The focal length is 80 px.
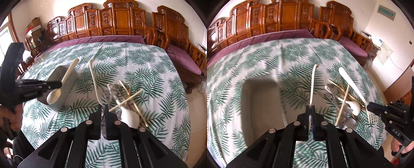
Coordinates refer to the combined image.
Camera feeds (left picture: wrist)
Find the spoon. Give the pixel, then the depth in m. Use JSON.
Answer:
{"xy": [54, 95], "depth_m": 0.165}

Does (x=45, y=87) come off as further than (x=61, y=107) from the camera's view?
No

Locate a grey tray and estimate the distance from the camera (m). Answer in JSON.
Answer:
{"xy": [67, 90], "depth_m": 0.290}

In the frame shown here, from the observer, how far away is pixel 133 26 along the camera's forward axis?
0.818m

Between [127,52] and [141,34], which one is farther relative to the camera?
[141,34]

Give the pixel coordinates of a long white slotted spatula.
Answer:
(93, 80)

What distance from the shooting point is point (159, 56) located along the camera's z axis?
14.88 inches

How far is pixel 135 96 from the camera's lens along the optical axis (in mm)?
250

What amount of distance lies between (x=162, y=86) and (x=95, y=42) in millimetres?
911

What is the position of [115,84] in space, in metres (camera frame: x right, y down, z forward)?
(0.048, -0.010, 0.293)

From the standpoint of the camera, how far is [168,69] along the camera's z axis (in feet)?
0.997

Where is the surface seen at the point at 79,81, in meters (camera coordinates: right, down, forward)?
(-0.100, -0.025, 0.332)

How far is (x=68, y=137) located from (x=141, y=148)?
69 mm

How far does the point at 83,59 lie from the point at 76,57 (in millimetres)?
75

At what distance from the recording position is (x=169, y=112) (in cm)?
18.8

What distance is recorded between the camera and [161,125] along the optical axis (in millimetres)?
172

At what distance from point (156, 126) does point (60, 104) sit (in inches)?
12.95

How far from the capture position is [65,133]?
60mm

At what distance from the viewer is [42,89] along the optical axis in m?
0.111

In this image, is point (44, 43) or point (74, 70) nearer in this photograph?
point (74, 70)
